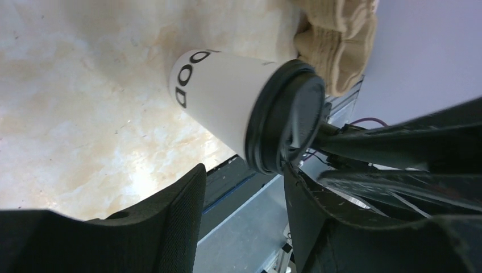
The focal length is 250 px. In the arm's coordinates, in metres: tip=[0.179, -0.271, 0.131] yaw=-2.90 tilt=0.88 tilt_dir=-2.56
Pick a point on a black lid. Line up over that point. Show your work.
Black lid: at (285, 120)
Going straight down, the gripper lands at: (140, 105)
Error right in the picture ≈ 0.032 m
Error up in the picture ≈ 0.021 m, ignoring height (the point only appears below the landing spot because of the viewpoint)
Picture right, in the arm's axes = (cos(yaw), sin(yaw)) = (cos(-2.90), sin(-2.90)) = (-0.971, -0.239)
Picture up, in the arm's axes = (-sin(yaw), cos(yaw)) = (0.239, -0.971)
Move = error right * picture right + error up * picture up = 0.032 * (-0.971, -0.239) + 0.021 * (0.239, -0.971) = (-0.026, -0.028) m
Target = tip + move = (0.179, -0.271) + (-0.026, -0.028) = (0.153, -0.299) m
Distance to move = sqrt((-0.026)^2 + (-0.028)^2) = 0.038 m
Lined up before moving (within 0.02 m)? 0.038 >= 0.02, so no
